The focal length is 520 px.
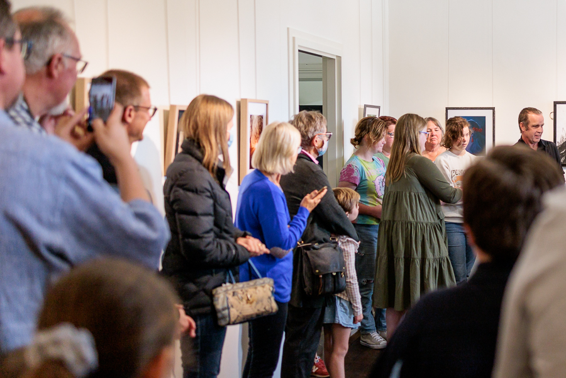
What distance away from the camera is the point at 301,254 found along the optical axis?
3.15 metres

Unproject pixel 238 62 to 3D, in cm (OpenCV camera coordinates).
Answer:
(-32, -92, 378)

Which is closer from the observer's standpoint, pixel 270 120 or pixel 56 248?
pixel 56 248

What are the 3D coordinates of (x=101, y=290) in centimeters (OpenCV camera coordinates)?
(-26, 15, 74)

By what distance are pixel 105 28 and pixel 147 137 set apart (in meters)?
0.61

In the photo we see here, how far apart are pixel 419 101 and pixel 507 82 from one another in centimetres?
113

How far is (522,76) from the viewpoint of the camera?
669 centimetres

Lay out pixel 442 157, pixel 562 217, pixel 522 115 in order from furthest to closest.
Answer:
pixel 522 115 > pixel 442 157 > pixel 562 217

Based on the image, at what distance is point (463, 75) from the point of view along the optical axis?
692cm

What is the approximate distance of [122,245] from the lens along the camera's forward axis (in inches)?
43.5

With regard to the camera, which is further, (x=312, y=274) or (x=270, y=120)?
(x=270, y=120)

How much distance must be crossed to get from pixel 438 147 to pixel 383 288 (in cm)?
187

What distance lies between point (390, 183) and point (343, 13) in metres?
2.56

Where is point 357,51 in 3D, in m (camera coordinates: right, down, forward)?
(0.89, -1.63, 6.14)

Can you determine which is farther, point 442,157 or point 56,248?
point 442,157

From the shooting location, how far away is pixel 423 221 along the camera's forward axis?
378cm

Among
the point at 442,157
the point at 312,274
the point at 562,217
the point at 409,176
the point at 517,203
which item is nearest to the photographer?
the point at 562,217

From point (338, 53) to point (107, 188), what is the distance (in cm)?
476

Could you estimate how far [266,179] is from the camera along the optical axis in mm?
2818

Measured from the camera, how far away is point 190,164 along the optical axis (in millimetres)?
2344

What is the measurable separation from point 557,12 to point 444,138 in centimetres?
317

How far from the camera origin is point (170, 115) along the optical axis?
9.87 feet

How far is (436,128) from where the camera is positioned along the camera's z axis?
4883 mm
